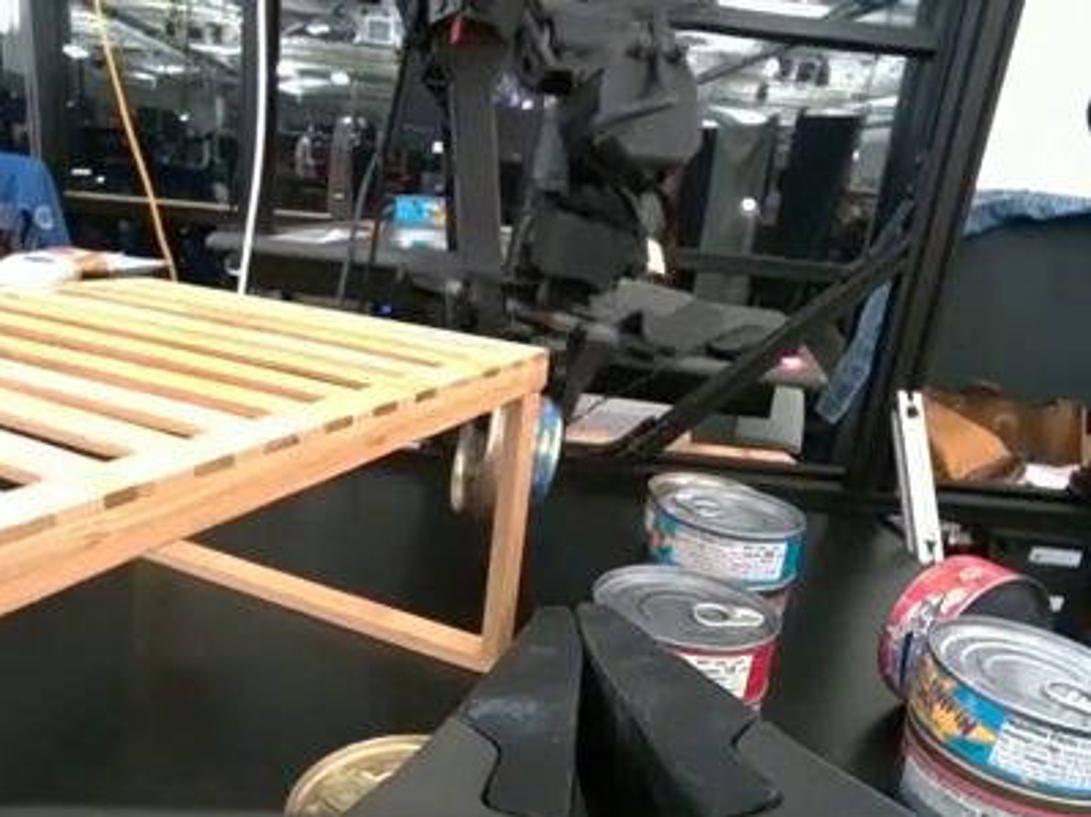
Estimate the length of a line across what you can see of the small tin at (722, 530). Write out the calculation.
Actual span ≈ 8.2 cm
Edge pixels: (652, 509), (798, 553)
Span in pixels = √((798 - 652)² + (553 - 509)²) = 152 px
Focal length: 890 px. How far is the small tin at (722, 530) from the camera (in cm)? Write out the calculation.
Depth = focal length · actual span / span in pixels = 890 · 8.2 / 152 = 48.0 cm
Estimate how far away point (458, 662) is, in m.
0.457
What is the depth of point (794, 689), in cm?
47.0
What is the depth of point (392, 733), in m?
0.396
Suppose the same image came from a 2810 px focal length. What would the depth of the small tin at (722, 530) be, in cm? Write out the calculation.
Depth = focal length · actual span / span in pixels = 2810 · 8.2 / 152 = 151.6 cm
